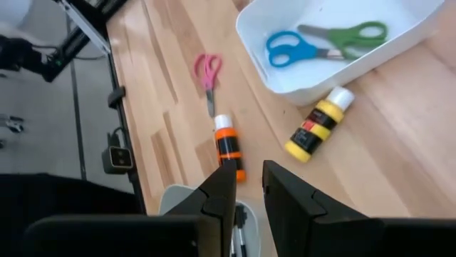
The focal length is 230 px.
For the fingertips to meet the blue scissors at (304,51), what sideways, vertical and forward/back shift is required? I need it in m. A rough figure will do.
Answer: 0.10 to the right, 0.05 up, 0.25 forward
